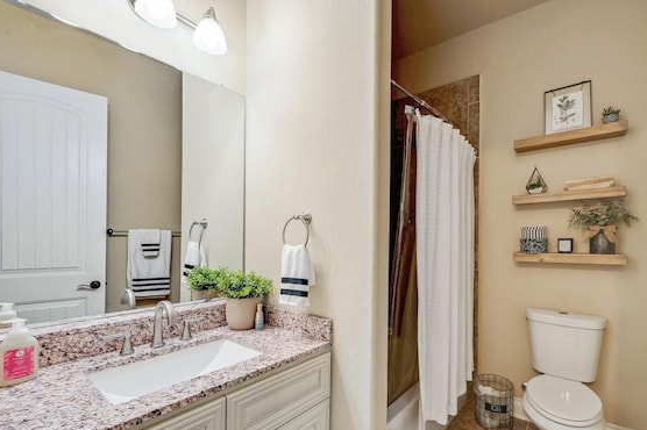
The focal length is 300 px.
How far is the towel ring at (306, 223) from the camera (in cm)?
133.3
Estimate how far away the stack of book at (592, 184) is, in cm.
180.1
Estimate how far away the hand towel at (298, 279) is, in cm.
125.0
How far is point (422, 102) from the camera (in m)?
1.651
